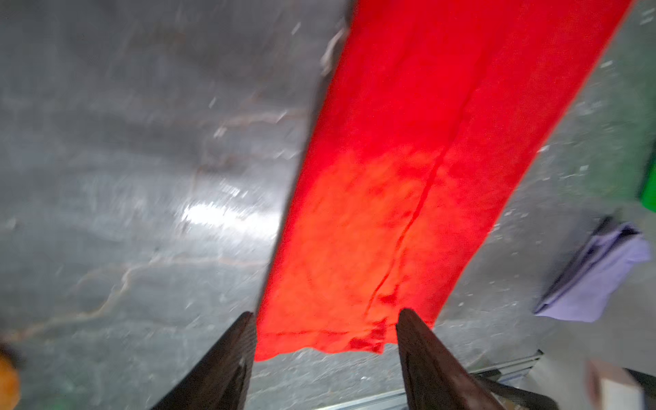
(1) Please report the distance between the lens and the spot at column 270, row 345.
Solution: 19.7 centimeters
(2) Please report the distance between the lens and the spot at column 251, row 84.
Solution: 12.1 centimeters
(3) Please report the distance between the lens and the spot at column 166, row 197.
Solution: 12.7 centimeters
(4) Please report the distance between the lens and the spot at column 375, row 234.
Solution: 19.0 centimeters
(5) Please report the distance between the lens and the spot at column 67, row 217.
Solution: 11.4 centimeters
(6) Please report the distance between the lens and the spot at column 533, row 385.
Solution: 61.0 centimeters
